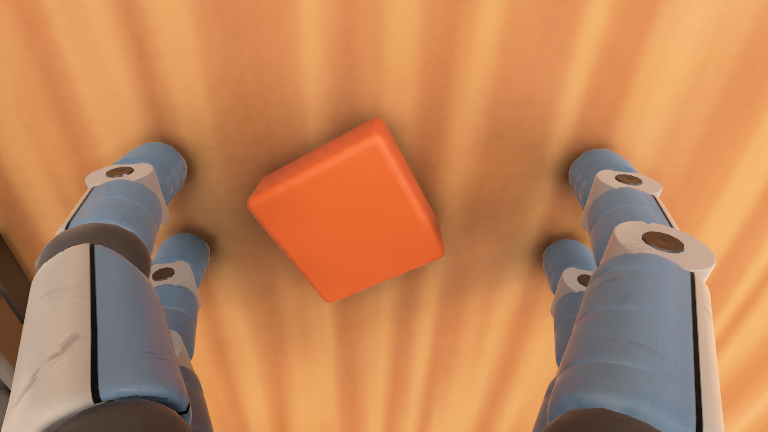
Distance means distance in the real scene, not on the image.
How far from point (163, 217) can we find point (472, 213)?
105mm

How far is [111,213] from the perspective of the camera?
81mm

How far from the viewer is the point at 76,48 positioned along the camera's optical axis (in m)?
0.11

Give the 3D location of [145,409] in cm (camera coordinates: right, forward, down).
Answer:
(-2.9, 4.4, 2.3)

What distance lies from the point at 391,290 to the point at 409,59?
95 mm

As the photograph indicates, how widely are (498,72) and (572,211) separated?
0.06 m

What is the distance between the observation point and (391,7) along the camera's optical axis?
10.6cm

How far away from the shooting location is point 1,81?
0.12 metres

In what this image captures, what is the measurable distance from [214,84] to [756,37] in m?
0.17

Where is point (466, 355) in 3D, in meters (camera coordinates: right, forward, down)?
(0.041, 0.182, 0.070)

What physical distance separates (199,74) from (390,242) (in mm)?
81

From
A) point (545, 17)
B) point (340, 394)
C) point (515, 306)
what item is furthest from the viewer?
point (340, 394)

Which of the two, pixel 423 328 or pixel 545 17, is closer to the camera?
pixel 545 17

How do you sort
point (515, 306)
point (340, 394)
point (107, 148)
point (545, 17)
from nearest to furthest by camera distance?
point (545, 17), point (107, 148), point (515, 306), point (340, 394)

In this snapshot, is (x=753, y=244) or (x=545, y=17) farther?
(x=753, y=244)

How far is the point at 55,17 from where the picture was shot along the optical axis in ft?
0.35

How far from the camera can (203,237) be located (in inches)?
5.79

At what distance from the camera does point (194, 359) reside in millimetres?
185

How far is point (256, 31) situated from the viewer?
109 millimetres

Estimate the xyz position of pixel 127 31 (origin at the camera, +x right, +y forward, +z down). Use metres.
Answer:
(-0.077, 0.110, -0.056)

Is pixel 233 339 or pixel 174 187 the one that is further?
pixel 233 339

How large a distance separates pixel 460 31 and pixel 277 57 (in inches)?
2.22

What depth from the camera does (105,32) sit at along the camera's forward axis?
0.360ft
